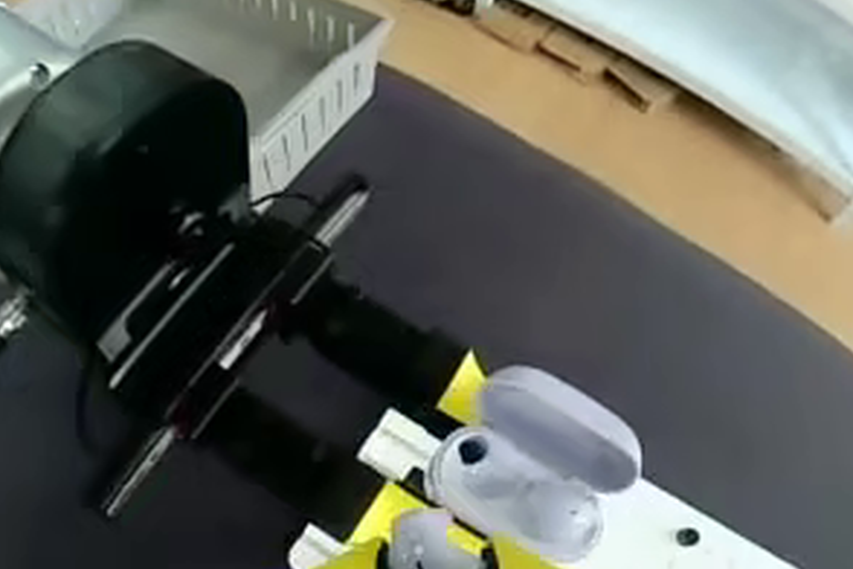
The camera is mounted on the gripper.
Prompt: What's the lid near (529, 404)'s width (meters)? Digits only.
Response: 0.021

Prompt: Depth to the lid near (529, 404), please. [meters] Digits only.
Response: 0.155

